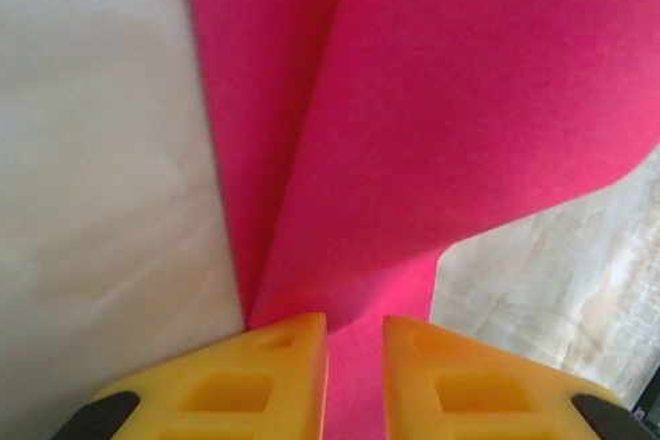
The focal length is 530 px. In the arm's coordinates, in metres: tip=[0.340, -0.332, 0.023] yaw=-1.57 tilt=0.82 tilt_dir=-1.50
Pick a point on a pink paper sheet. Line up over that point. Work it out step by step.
Pink paper sheet: at (459, 22)
Spot straight below the gripper: (349, 335)
Offset right in the image: about 0.016 m
Offset up in the image: about 0.054 m
Image right, in the arm's axes = (cos(yaw), sin(yaw)) = (cos(-1.57), sin(-1.57)) = (0.001, -1.000)
Image up, in the arm's axes = (-sin(yaw), cos(yaw)) = (1.000, 0.001)
Move = offset right * image right + offset up * image up = 0.016 * (0.001, -1.000) + 0.054 * (1.000, 0.001) = (0.054, -0.016) m
Goal = tip + move = (0.340, -0.332) + (0.054, -0.016) = (0.394, -0.348) m
Distance to move = sqrt(0.054^2 + (-0.016)^2) = 0.056 m
Lined up already (within 0.02 m)? 0.056 >= 0.02, so no
